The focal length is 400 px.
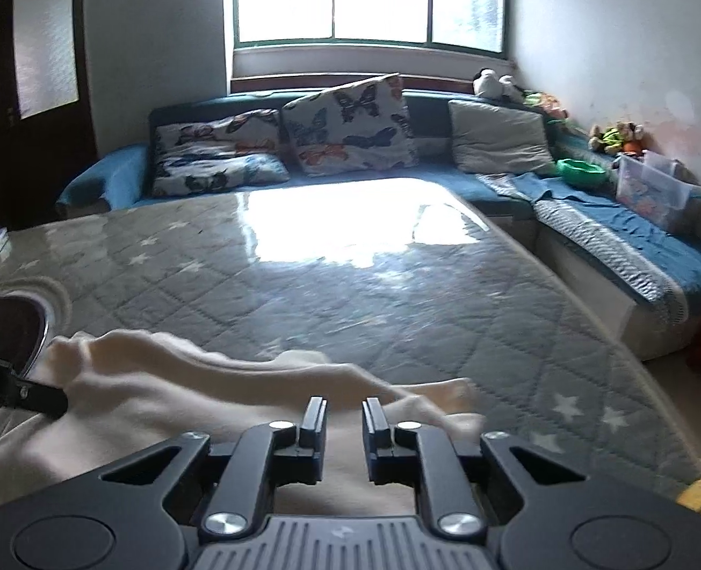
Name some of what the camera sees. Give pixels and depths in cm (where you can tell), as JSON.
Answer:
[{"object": "sofa", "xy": [450, 180]}, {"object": "crumpled cream fleece garment", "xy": [171, 401], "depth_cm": 18.8}]

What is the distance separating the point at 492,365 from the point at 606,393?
0.293 feet

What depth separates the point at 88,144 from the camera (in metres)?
1.875

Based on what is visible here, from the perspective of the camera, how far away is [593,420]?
0.210 metres

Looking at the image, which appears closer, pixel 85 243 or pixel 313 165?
pixel 85 243

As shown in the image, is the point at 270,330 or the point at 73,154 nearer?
the point at 270,330

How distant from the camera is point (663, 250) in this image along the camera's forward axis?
119.5 centimetres

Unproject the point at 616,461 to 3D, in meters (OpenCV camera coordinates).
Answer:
(0.161, 0.102, 0.182)

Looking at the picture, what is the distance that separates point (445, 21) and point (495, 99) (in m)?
1.008

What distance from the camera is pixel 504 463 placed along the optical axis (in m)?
0.071

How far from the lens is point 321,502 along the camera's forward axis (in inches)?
5.26

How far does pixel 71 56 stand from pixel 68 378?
267.0 cm

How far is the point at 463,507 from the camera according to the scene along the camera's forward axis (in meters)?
0.058

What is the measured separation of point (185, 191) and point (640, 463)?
1728 mm

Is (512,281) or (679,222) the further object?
(679,222)

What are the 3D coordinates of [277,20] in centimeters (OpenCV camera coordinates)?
(-49.8, -186.6, 231.6)

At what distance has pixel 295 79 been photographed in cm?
215.8

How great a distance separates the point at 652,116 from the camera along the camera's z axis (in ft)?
4.974
